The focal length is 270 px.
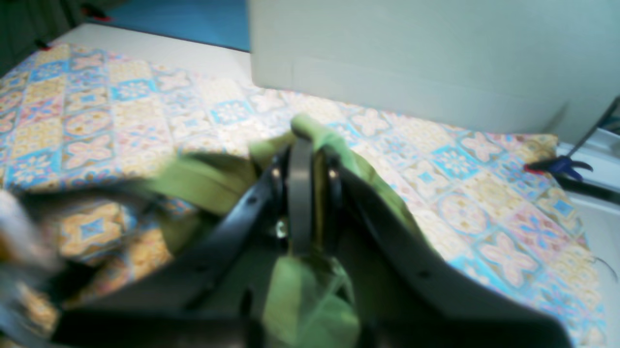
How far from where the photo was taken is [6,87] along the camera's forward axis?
53.0cm

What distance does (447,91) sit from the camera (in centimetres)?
54.7

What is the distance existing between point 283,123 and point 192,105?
7.59 inches

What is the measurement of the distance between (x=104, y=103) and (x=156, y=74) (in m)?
0.13

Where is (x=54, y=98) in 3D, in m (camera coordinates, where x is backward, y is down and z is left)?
(-0.523, -0.153, 0.509)

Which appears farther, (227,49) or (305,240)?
(227,49)

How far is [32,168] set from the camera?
16.29 inches

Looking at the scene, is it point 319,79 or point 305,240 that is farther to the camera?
point 319,79

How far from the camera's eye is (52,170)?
1.361 feet

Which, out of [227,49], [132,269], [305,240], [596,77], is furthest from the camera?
[227,49]

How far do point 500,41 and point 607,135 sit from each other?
0.34 meters

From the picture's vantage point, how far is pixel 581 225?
1.479ft

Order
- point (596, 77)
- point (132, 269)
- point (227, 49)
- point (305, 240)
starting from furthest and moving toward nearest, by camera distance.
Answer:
point (227, 49) > point (596, 77) > point (132, 269) > point (305, 240)

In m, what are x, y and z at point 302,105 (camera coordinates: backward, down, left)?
(-0.580, -0.151, 0.015)

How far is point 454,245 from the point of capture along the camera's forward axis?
0.40m

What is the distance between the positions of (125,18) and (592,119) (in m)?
1.26

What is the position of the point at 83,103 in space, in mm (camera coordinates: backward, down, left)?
(-523, -143, 450)

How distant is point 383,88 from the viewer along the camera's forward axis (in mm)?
567

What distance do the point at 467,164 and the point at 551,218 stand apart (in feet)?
0.52

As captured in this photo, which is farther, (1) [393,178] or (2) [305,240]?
(1) [393,178]

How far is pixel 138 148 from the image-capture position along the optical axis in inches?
18.09

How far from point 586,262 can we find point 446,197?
8.87 inches

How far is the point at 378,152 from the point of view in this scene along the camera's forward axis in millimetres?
512
